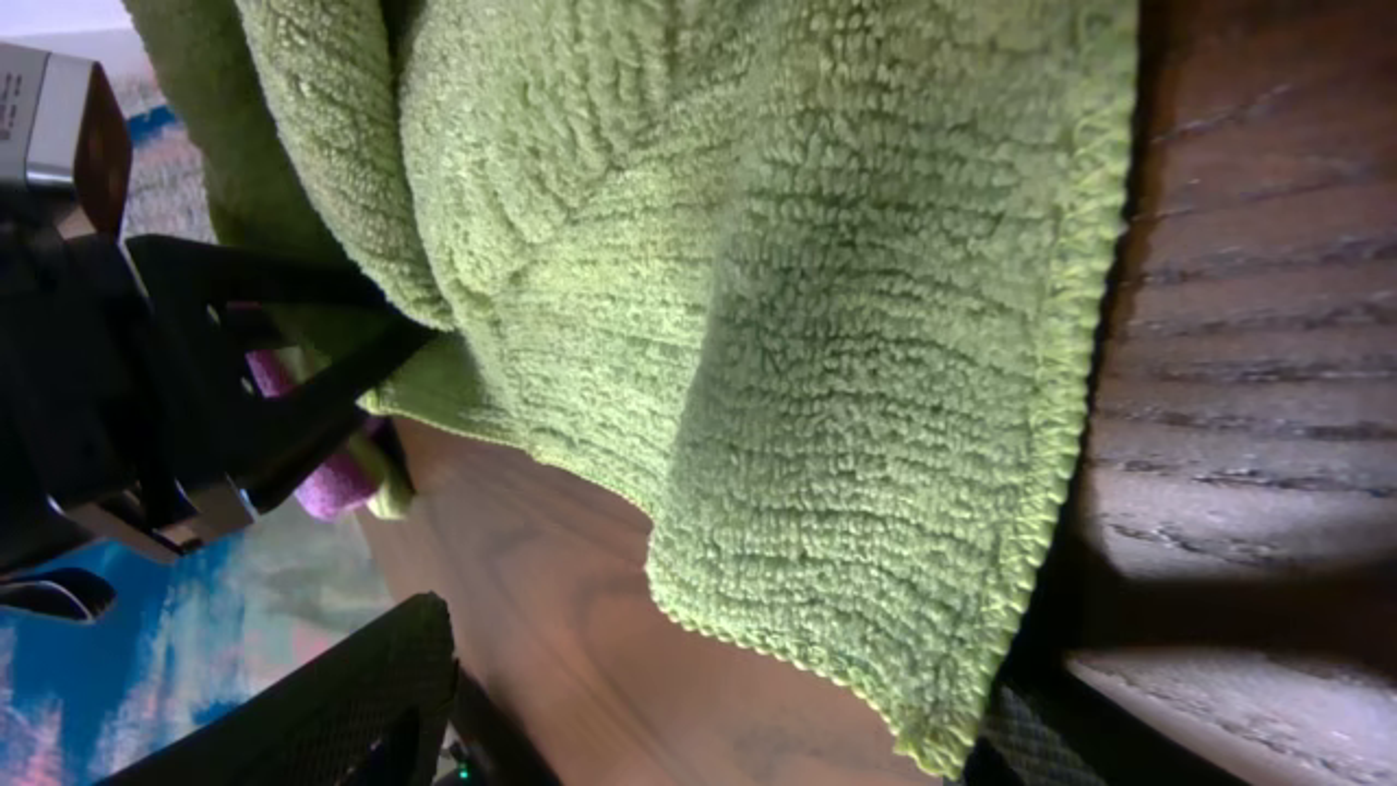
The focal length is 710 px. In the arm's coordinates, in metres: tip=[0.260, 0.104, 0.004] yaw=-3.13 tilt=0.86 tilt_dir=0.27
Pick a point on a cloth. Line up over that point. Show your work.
Cloth: at (738, 215)
Going straight down, the gripper lands at: (704, 639)
Offset right in the picture ≈ -0.013 m (measured in the arm's xy plane; from this camera angle, the point appears right of the landing spot)
Offset up in the picture ≈ 0.051 m
Picture right, in the arm's axes = (cos(yaw), sin(yaw)) = (cos(-3.13), sin(-3.13)) = (-1.000, -0.012)
Picture up, in the arm's axes = (-sin(yaw), cos(yaw)) = (0.012, -1.000)
Move = offset right × picture right + offset up × picture up = -0.013 × (-1.000, -0.012) + 0.051 × (0.012, -1.000) = (0.014, -0.051) m
Target = tip + move = (0.260, 0.104) + (0.014, -0.051) = (0.274, 0.053) m
Distance to move = √(0.014² + (-0.051)²) = 0.053 m
Lined up before the move (within 0.02 m)? 0.053 ≥ 0.02, so no
